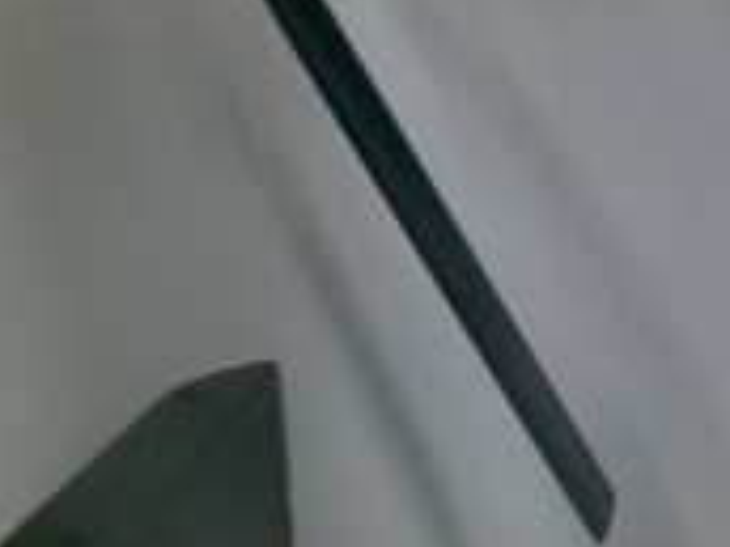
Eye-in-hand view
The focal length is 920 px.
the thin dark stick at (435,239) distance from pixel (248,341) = 64 millimetres
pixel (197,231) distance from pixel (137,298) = 18 millimetres
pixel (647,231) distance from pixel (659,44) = 47 millimetres
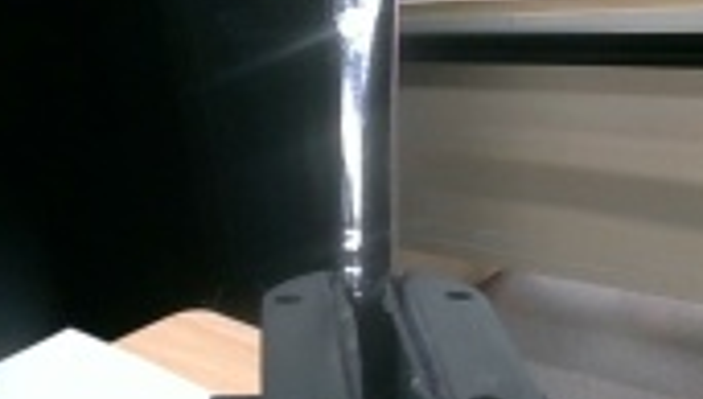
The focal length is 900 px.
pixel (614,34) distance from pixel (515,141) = 571 millimetres
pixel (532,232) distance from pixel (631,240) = 183 millimetres
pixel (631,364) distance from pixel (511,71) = 634 millimetres
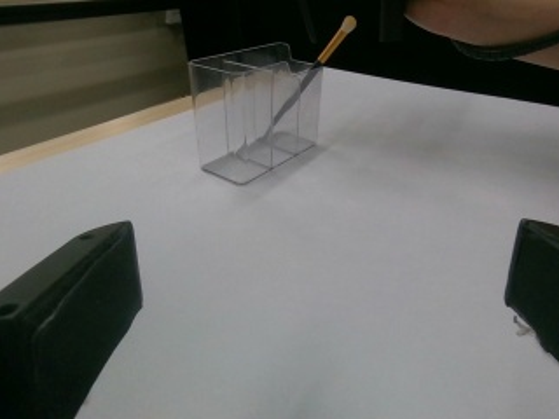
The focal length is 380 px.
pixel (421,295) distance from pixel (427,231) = 73 millimetres
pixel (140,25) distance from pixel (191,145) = 1456 millimetres
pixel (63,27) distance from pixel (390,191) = 1489 millimetres
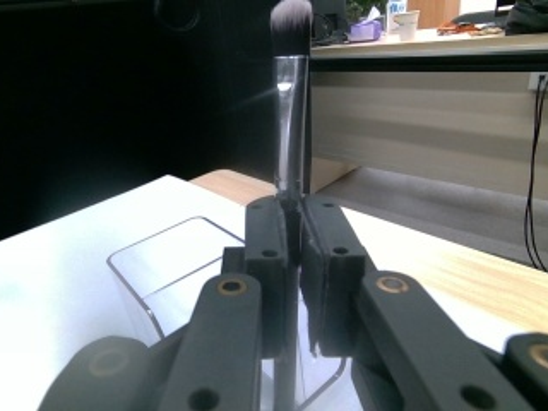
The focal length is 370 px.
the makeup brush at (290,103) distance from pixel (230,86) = 1369 millimetres
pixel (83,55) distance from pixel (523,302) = 1238 millimetres
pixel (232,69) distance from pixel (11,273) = 1143 millimetres
